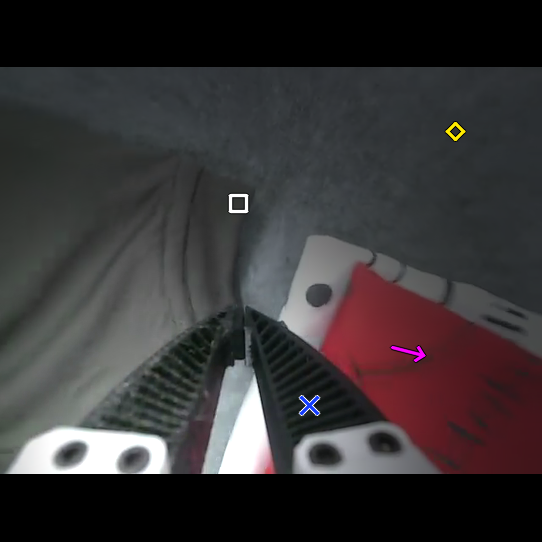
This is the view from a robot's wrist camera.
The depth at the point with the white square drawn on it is 15 centimetres.
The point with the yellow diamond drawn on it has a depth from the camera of 15 centimetres.
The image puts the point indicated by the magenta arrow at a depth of 14 centimetres.
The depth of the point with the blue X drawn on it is 9 centimetres.
